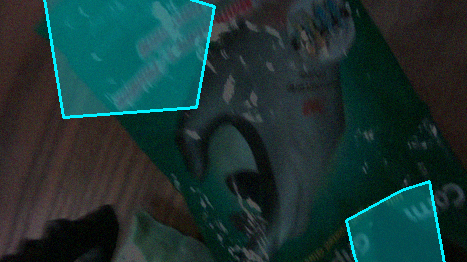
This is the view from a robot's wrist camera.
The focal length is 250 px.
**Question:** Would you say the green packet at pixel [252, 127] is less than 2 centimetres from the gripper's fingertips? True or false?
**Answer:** false

